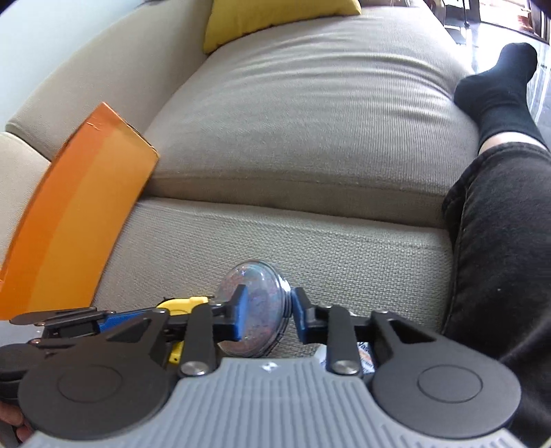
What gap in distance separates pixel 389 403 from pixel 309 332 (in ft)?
0.178

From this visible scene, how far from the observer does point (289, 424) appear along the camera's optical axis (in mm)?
39

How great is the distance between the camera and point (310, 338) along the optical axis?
0.095 metres

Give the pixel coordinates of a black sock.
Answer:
[496, 86]

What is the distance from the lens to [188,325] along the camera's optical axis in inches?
3.08

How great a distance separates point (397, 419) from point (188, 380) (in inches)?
1.85

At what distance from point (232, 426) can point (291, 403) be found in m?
0.013

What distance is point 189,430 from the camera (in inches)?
1.43

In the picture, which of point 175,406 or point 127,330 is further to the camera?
point 127,330

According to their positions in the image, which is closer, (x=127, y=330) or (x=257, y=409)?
(x=257, y=409)

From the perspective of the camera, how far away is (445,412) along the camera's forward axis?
3.8 cm

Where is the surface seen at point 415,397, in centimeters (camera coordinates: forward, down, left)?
(4.2, 3.5, -3.0)

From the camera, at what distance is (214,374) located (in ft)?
0.178

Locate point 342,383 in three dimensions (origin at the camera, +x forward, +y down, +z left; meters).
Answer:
(0.051, 0.033, -0.014)

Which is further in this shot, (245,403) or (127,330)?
(127,330)

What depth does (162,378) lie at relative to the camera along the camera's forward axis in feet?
0.160

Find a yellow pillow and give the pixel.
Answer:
[271,20]

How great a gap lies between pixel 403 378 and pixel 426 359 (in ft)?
0.034

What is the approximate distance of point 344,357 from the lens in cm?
6.2
